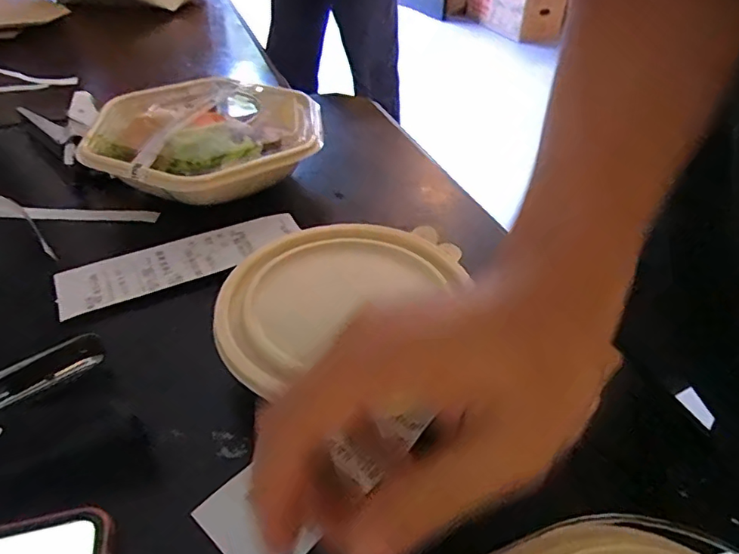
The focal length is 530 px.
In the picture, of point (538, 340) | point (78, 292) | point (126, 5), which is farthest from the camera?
point (126, 5)

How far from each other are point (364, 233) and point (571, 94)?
15.2 cm

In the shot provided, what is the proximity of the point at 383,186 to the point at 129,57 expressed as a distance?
1.905 ft

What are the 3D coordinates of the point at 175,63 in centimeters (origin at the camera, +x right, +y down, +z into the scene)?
(-36.5, -40.3, 100.4)

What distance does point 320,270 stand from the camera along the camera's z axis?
323 millimetres

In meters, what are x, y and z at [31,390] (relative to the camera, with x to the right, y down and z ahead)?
(-0.186, 0.063, 0.294)

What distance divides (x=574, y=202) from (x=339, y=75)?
6.035 feet

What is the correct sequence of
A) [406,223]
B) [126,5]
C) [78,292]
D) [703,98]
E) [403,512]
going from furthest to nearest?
1. [126,5]
2. [406,223]
3. [78,292]
4. [703,98]
5. [403,512]

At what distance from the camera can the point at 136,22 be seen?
3.054 ft

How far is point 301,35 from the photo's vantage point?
1781 mm

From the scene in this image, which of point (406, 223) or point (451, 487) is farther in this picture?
point (406, 223)

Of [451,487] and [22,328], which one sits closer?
[451,487]

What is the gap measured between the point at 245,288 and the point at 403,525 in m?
0.182

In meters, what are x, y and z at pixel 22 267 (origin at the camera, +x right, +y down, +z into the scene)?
(-0.301, -0.008, 0.463)

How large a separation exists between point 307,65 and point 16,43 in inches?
46.06

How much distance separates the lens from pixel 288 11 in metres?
1.708

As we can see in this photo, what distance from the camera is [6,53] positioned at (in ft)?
2.571

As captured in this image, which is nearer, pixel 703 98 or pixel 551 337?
pixel 551 337

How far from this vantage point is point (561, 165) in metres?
0.246

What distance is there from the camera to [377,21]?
1.726m

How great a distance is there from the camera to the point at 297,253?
334 millimetres

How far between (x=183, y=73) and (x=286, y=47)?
2.777ft

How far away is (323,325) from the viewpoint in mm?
285
